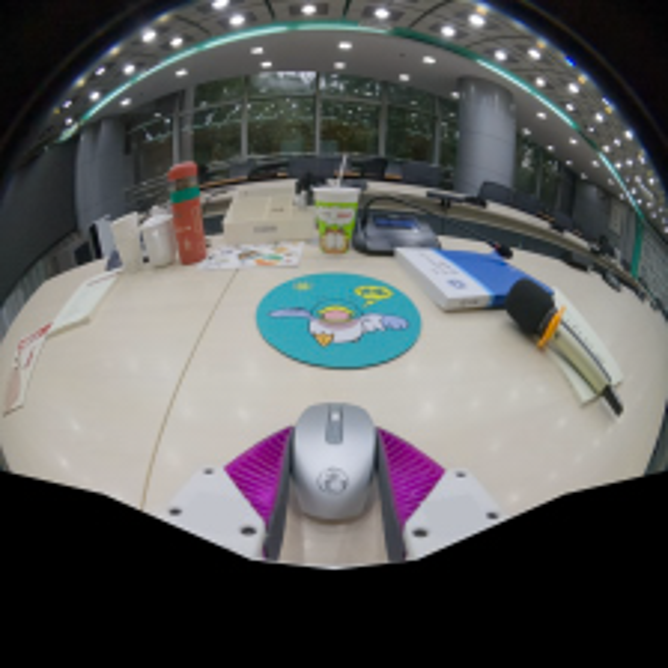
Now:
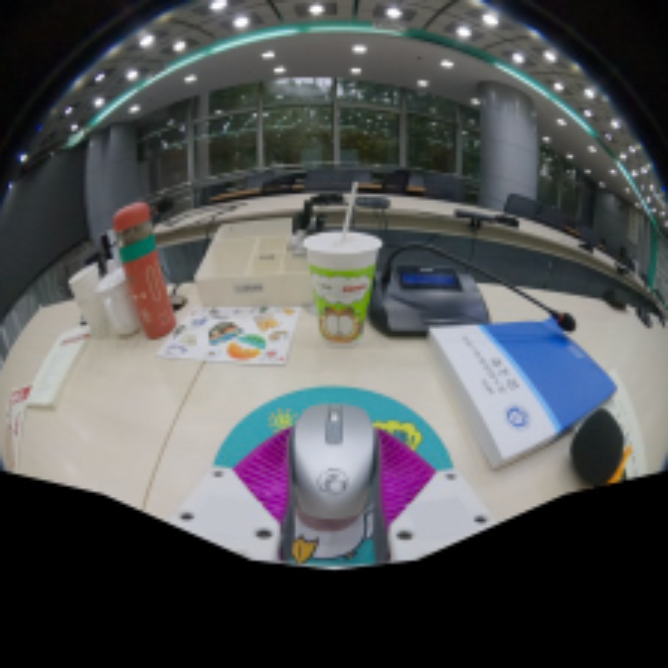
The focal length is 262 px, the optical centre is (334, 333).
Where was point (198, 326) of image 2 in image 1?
[226, 254]
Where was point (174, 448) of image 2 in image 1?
[223, 308]
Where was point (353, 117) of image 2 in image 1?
[334, 109]
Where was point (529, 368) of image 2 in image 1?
[468, 268]
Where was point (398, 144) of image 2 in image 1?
[377, 135]
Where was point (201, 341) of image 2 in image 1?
[232, 260]
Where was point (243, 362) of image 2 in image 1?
[268, 266]
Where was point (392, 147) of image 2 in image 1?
[371, 138]
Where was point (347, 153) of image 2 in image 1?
[326, 144]
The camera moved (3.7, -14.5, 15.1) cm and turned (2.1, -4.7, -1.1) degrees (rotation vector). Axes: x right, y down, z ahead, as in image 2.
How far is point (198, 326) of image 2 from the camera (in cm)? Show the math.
Same point in image 1: (226, 254)
Lens distortion: too large to triangulate
Depth ≈ 39.2 cm
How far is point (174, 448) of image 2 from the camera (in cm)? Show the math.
Same point in image 1: (223, 308)
Lens distortion: too large to triangulate
Depth ≈ 21.2 cm
